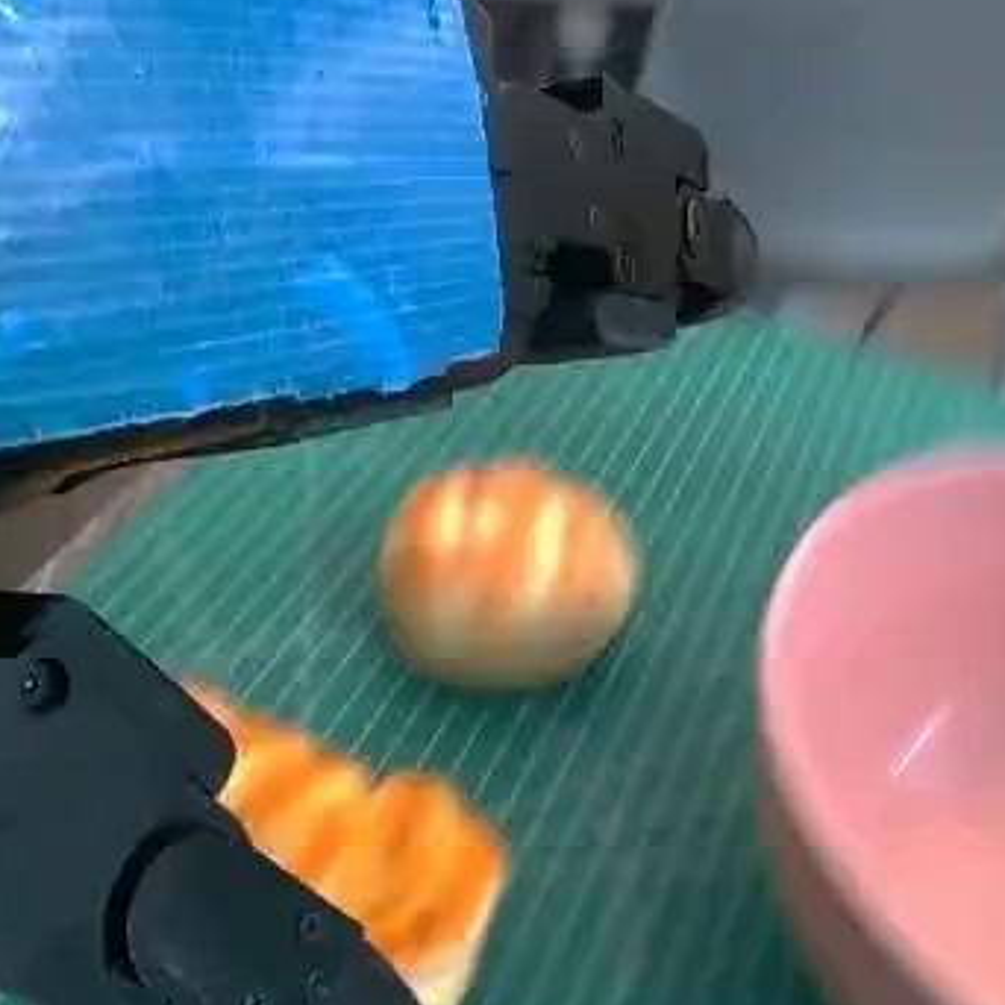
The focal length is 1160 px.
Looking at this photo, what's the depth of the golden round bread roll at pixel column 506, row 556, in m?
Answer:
Roughly 0.329 m.
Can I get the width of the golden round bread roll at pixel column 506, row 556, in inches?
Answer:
About 3.1 in, judging by the image.
